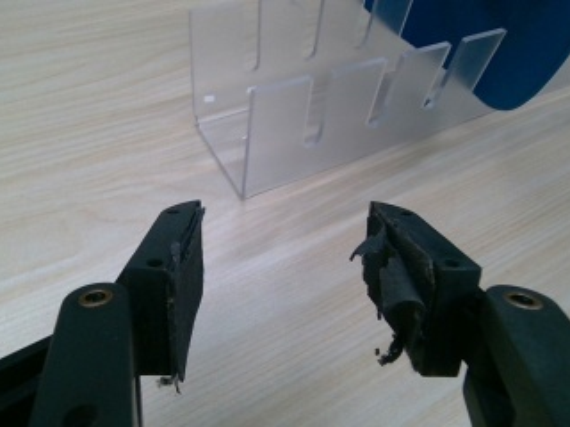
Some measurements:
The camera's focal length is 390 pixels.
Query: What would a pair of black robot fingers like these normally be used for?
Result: They are used for gripping and picking up objects.
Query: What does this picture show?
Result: It shows a robot gripper's two open black fingers, with worn and peeling pads, over a pale wood-grain surface with a clear slotted rack and part of a blue object beyond.
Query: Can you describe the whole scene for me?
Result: Two black gripper fingers reach in from the bottom left and bottom right, held apart with nothing between them, and their inner pads are torn and flaking. Beyond them, a clear plastic rack with rounded slots cut into its sides stands on a light wood-grain surface. A smooth dark blue object with a rounded edge is partly visible at the top right.
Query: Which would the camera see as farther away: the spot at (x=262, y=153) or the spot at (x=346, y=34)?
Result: It's the spot at (x=346, y=34).
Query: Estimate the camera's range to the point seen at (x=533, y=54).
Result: About 7.8 in from the camera.
